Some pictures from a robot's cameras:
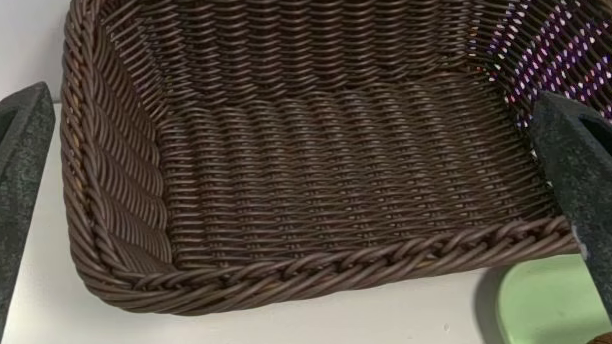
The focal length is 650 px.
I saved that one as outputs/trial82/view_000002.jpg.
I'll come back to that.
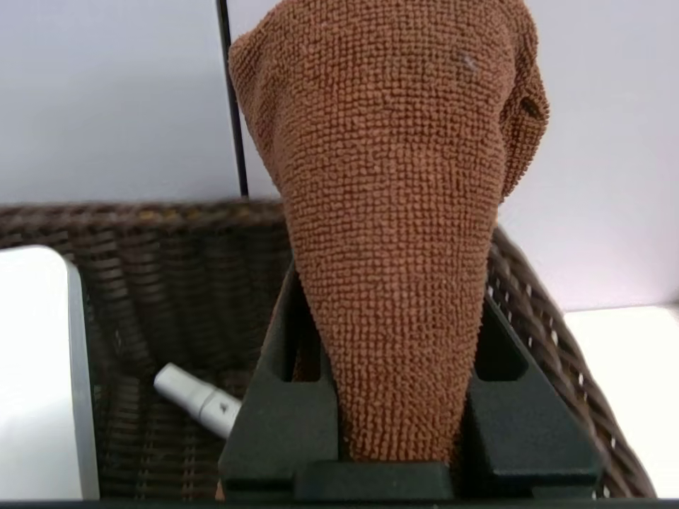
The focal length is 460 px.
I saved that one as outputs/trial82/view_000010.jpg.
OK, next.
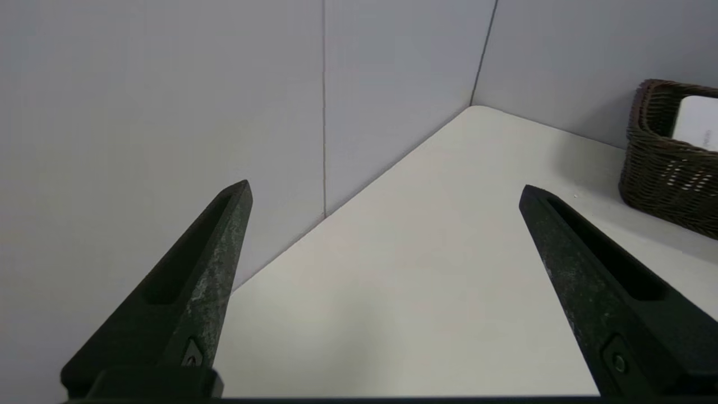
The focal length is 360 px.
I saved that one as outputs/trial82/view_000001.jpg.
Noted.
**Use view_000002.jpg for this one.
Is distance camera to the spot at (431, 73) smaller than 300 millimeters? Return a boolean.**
False

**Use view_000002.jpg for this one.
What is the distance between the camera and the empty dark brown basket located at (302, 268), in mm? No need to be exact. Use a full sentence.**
The z-distance from the camera to the empty dark brown basket located at (302, 268) is 266 millimeters.

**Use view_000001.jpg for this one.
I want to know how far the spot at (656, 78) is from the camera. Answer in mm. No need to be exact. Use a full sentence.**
The spot at (656, 78) appears at a camera distance of 479 millimeters.

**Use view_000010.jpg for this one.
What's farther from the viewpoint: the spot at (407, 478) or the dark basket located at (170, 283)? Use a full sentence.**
Between the spot at (407, 478) and the dark basket located at (170, 283), the one lying at greater depth is the dark basket located at (170, 283).

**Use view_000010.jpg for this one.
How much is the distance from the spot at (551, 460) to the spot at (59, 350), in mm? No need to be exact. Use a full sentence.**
The estimated distance from the spot at (59, 350) to the spot at (551, 460) is 175 millimeters.

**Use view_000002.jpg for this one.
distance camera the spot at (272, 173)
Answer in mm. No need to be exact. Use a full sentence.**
The spot at (272, 173) lies at roughly 391 millimeters from the camera.

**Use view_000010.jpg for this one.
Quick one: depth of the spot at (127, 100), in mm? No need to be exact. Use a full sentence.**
Along the camera's viewing axis, the spot at (127, 100) is 177 millimeters out.

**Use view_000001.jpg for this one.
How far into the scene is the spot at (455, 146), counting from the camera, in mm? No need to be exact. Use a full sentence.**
The z-distance from the camera to the spot at (455, 146) is 522 millimeters.

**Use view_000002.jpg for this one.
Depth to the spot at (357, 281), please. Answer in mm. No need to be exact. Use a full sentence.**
The spot at (357, 281) has a depth from the camera of 267 millimeters.

